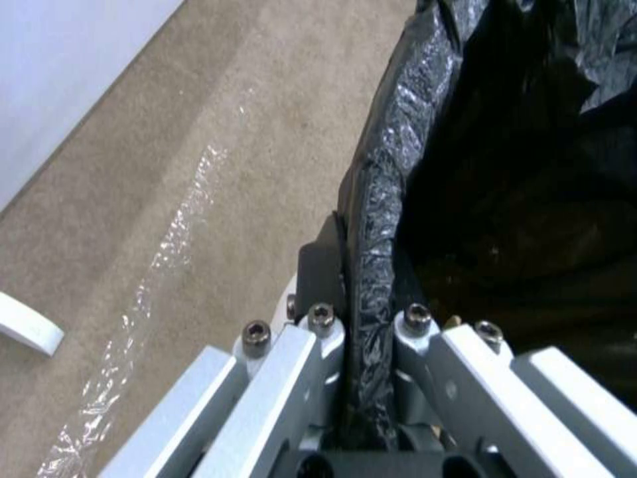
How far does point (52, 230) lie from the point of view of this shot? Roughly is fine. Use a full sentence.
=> Point (52, 230) has a depth from the camera of 469 mm.
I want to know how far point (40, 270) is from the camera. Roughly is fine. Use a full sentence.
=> Point (40, 270) appears at a camera distance of 446 mm.
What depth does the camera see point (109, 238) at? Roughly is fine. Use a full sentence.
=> Point (109, 238) is at a depth of 496 mm.
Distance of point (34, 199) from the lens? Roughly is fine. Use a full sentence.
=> The distance between the camera and point (34, 199) comes out to 475 mm.
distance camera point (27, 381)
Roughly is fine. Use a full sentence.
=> The camera is separated from point (27, 381) by 397 mm.
